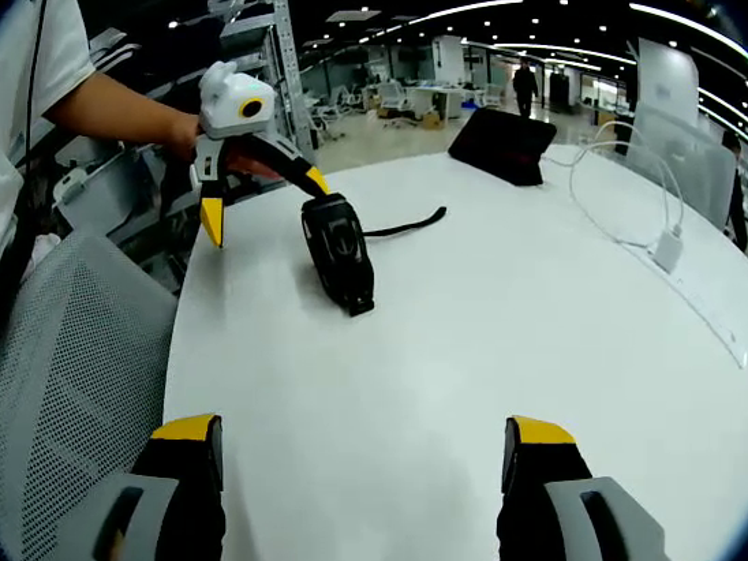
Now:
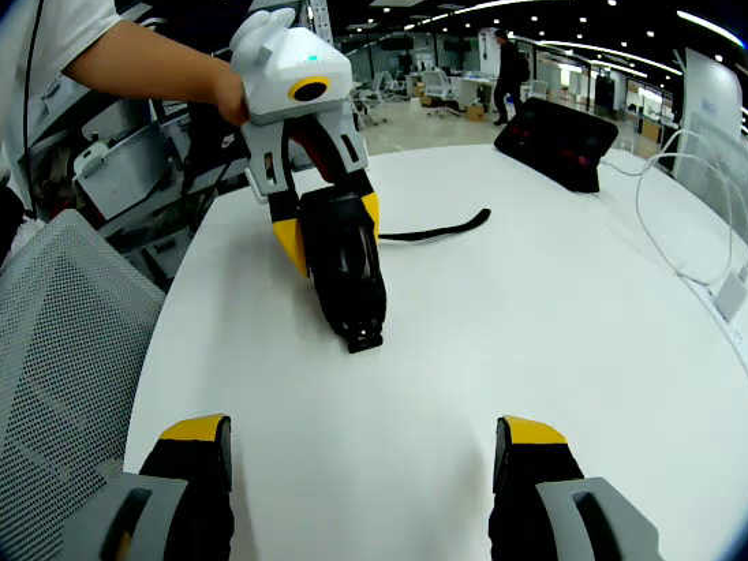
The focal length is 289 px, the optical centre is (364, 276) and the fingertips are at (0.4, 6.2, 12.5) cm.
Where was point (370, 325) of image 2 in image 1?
[363, 295]
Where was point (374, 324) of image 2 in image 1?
[366, 293]
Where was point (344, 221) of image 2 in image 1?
[339, 219]
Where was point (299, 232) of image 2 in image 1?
[305, 229]
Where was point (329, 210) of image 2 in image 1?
[326, 212]
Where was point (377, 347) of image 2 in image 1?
[371, 310]
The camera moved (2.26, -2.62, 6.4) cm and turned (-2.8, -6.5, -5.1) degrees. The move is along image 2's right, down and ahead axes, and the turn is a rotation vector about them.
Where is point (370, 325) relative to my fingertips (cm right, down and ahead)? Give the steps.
Match in image 1: (363, 295)
Lens distortion: small
With the camera's turn undone = (363, 295) rotated by (2.8, 6.5, 5.1) degrees = (395, 282)
Disparity in y = 282 - 325 = -43 px
Pixels from centre = 282 - 276 = 6 px
Depth = (focal length * move down - pixels from centre * move ahead) / disparity = (289 * (-2.62) - 6 * 6.4) / (-43) = (-757.18 - 38.4) / (-43) = -795.58 / (-43) = 18.5 cm
Right of the camera = (x - centre x) * depth / focal length = (370 - 364) * 18.5 / 289 = 0.4 cm
Down from the camera = (y - centre y) * depth / focal length = (325 - 276) * 18.5 / 289 = 3.1 cm
Offset = (right, down, depth) - fingertips = (0.4, 3.1, 18.5) - (0.4, 6.2, 12.5) = (0.0, -3.1, 6.0) cm
Between the fingers? no
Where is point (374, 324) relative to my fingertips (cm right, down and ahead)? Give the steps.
Match in image 1: (366, 293)
Lens distortion: small
With the camera's turn undone = (366, 293) rotated by (2.8, 6.5, 5.1) degrees = (398, 281)
Disparity in y = 281 - 324 = -43 px
Pixels from centre = 281 - 276 = 5 px
Depth = (focal length * move down - pixels from centre * move ahead) / disparity = (289 * (-2.62) - 5 * 6.4) / (-43) = (-757.18 - 32) / (-43) = -789.18 / (-43) = 18.4 cm
Right of the camera = (x - centre x) * depth / focal length = (374 - 364) * 18.4 / 289 = 0.6 cm
Down from the camera = (y - centre y) * depth / focal length = (324 - 276) * 18.4 / 289 = 3.1 cm
Offset = (right, down, depth) - fingertips = (0.6, 3.1, 18.4) - (0.4, 6.2, 12.5) = (0.2, -3.1, 5.9) cm
Between the fingers? no
